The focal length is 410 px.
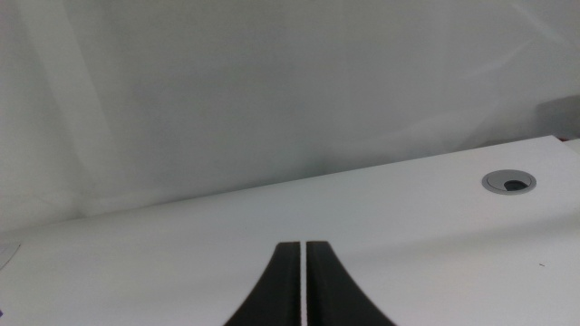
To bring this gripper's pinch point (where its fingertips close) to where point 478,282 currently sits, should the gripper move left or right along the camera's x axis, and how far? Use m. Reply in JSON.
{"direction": "right", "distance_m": 0.154}

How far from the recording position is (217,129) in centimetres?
57.5

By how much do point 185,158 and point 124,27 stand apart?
188 mm

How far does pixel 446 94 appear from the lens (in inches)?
22.71

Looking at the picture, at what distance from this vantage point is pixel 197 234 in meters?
0.519

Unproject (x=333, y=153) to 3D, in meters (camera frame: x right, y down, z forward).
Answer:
(0.064, -0.013, 0.603)

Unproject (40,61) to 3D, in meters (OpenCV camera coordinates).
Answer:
(-0.323, -0.130, 0.532)

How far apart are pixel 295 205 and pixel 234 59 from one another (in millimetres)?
206

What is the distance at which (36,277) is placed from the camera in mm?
498

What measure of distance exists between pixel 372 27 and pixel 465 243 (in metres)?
0.290

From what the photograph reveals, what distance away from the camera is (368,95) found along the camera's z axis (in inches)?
22.37

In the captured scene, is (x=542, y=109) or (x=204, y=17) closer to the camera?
(x=204, y=17)

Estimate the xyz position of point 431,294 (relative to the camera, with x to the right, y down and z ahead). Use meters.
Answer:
(0.121, 0.113, 0.351)

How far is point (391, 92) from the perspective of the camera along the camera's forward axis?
569 millimetres

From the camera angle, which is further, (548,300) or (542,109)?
(542,109)

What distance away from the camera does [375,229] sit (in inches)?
17.62

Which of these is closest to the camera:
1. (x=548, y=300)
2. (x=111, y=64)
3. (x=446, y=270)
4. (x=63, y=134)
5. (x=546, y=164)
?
(x=548, y=300)

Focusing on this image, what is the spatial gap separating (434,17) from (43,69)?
51.1 cm

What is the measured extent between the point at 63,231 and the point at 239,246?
0.295 metres

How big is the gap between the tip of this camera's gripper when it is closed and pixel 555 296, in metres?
0.298

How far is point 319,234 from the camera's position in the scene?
46.3 centimetres

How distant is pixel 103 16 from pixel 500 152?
0.535 meters

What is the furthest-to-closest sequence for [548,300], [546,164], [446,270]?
[546,164], [446,270], [548,300]

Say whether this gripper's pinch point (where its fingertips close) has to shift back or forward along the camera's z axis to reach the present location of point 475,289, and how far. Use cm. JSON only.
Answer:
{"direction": "forward", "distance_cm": 22.8}

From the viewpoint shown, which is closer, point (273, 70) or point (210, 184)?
point (273, 70)

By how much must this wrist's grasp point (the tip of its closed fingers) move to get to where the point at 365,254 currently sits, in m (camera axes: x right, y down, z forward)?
(0.069, 0.062, 0.295)

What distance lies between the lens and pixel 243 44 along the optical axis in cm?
52.7
